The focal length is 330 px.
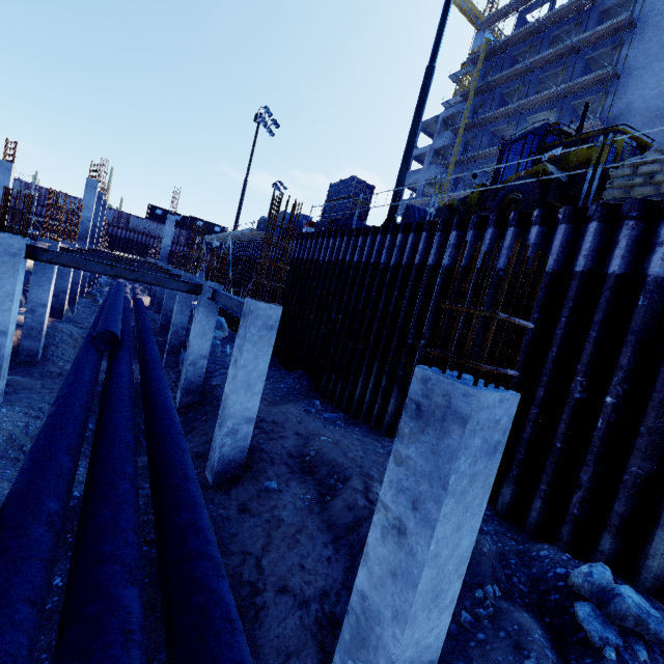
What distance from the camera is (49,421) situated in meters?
5.79

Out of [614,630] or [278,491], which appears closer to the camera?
[614,630]

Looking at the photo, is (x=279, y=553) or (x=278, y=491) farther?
(x=278, y=491)

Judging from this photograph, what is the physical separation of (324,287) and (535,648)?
11.4m

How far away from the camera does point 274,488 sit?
258 inches

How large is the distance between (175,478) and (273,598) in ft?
7.10

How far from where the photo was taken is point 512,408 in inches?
105

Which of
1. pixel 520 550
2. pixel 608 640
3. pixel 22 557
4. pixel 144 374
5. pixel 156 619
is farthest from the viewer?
pixel 144 374

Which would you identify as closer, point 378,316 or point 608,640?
point 608,640

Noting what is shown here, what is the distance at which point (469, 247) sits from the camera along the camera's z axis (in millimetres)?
7918

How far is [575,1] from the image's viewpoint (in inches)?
1164

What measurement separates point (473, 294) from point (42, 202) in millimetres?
58136

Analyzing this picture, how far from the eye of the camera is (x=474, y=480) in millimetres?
2615

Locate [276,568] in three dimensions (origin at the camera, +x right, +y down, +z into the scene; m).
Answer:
(-0.82, 3.50, 4.93)

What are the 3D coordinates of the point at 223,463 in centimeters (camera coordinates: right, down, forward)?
(-226, 273, 692)

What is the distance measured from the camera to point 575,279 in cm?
593

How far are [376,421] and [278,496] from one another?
3.97m

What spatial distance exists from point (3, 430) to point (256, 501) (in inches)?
266

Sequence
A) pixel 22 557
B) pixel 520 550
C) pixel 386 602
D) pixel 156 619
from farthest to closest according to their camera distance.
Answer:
1. pixel 520 550
2. pixel 156 619
3. pixel 22 557
4. pixel 386 602

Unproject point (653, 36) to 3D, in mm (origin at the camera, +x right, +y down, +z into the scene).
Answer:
(24694, -22699, 25531)

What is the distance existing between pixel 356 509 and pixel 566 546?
3.46 meters

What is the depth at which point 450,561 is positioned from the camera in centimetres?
268

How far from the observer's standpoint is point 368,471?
693 cm
